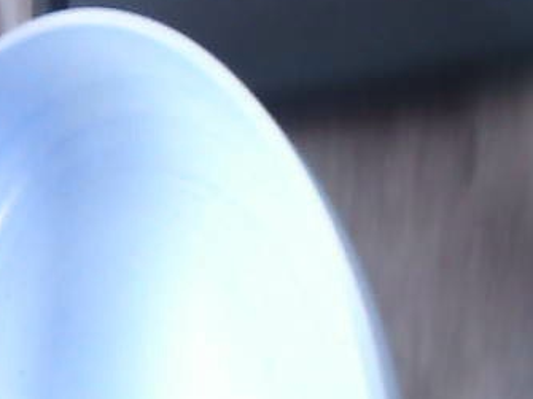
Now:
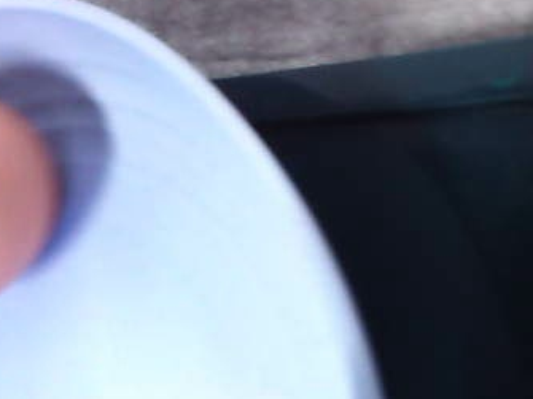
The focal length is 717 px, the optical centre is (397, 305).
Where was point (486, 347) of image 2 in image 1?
out of view
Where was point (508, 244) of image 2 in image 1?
out of view
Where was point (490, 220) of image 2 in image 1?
out of view
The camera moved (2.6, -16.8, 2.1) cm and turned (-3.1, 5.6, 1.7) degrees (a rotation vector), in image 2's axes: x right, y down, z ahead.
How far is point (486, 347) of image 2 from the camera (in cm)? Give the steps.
In image 1: out of view, so can't triangulate
Depth ≈ 12.5 cm
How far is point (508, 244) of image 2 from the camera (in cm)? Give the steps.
In image 1: out of view, so can't triangulate
Depth ≈ 12.1 cm
